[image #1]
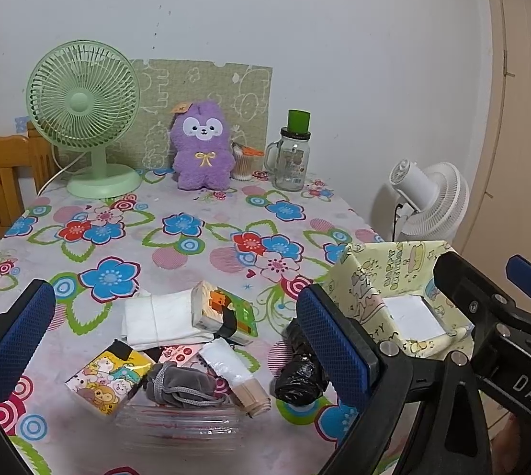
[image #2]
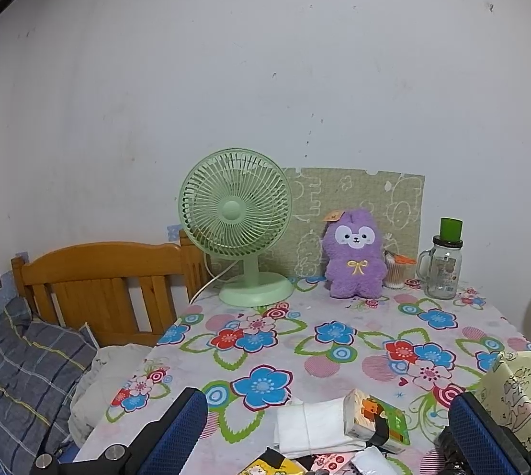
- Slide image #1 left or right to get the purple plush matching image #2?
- Right
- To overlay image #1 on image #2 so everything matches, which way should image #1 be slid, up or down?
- Down
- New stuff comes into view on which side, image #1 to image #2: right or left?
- Left
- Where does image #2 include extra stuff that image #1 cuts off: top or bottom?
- Top
